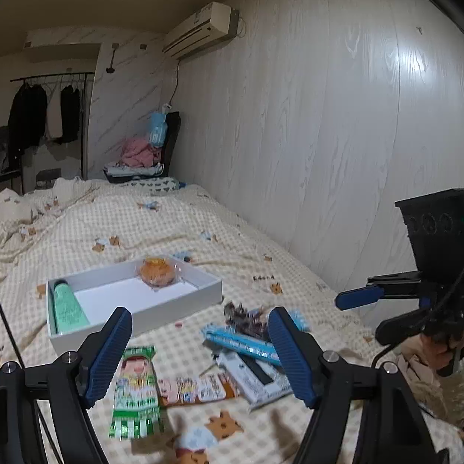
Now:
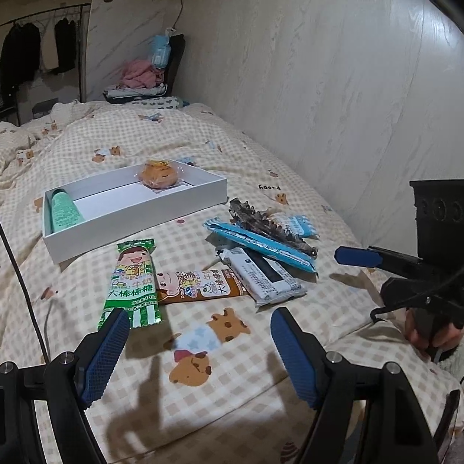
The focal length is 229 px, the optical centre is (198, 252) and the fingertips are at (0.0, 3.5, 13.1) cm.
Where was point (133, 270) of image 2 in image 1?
[137, 381]
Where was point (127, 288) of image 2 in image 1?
[133, 399]
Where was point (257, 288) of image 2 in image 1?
[250, 392]
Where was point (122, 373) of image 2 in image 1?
out of view
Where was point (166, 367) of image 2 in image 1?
[169, 462]
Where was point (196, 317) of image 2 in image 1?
[195, 419]
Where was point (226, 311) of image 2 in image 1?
[222, 413]
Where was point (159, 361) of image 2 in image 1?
[162, 456]
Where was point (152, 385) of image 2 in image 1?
out of view
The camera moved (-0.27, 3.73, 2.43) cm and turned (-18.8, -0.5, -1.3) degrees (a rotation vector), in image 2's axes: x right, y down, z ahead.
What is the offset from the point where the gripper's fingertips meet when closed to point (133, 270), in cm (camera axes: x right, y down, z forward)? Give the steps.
Match in image 1: (137, 381)
Lens distortion: too large to triangulate
Depth by eye ≈ 19.0 cm
Right of the camera ≈ -5.6 cm
Down from the camera ≈ 1.6 cm
Offset = (right, down, depth) − fingertips = (-5.6, 1.6, 19.0) − (0.0, 3.5, 13.1) = (-5.6, -1.9, 5.9) cm
Between the fingers? no
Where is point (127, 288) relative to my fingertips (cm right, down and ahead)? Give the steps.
Match in image 1: (133, 399)
Lens distortion: too large to triangulate
Depth by eye ≈ 16.7 cm
Right of the camera ≈ -5.4 cm
Down from the camera ≈ 2.8 cm
Offset = (right, down, depth) − fingertips = (-5.4, 2.8, 16.7) − (0.0, 3.5, 13.1) = (-5.4, -0.7, 3.6) cm
Between the fingers? no
